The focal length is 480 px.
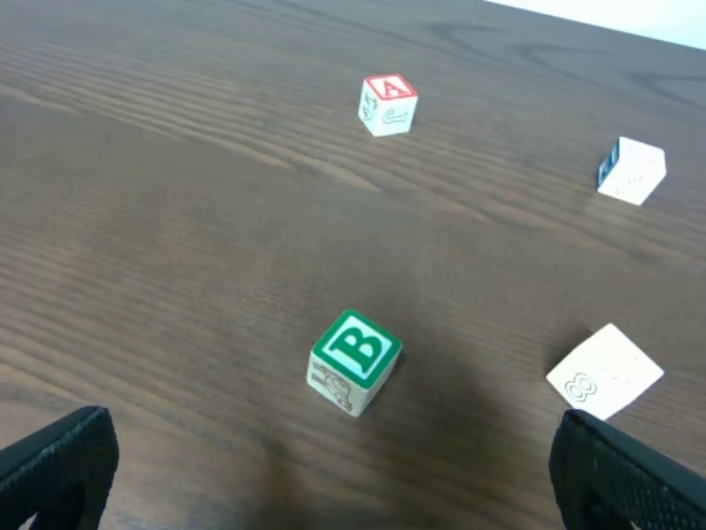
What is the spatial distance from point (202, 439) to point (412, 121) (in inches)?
10.66

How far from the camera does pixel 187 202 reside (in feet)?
0.928

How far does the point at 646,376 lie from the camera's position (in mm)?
216

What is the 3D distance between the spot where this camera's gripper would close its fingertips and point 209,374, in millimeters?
138

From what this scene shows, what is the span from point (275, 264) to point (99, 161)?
138 mm

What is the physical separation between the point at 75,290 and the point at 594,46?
0.520 meters

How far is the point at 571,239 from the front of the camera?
31.0 centimetres

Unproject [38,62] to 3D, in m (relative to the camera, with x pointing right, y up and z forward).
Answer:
(-0.239, 0.154, 0.350)

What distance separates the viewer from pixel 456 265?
28.2 cm

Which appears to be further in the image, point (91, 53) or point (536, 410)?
point (91, 53)

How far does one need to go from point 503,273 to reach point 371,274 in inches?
3.13

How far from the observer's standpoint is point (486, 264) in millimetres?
286

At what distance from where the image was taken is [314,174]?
31.4 centimetres

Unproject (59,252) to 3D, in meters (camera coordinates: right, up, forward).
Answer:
(-0.157, 0.007, 0.247)

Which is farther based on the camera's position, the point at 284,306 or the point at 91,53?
the point at 91,53

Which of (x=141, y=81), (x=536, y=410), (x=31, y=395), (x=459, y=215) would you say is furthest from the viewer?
(x=141, y=81)

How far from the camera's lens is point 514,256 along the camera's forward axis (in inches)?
11.56

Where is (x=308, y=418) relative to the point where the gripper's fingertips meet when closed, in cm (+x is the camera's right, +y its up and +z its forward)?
(-1.5, -3.5, 11.8)

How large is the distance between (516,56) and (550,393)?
1.130ft

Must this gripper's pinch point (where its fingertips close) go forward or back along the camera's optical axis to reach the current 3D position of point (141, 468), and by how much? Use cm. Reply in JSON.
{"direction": "forward", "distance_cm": 9.5}

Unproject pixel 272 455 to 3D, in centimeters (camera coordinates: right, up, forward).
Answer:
(-3.4, -8.1, 20.1)

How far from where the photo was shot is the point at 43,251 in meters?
0.246

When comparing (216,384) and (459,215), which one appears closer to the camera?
(216,384)

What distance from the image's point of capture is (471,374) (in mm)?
239

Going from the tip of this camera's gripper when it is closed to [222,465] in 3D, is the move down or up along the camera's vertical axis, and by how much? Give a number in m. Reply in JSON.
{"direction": "down", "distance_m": 0.050}

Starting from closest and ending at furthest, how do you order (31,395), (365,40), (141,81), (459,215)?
(31,395), (459,215), (141,81), (365,40)

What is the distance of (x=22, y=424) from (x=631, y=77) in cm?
54.3
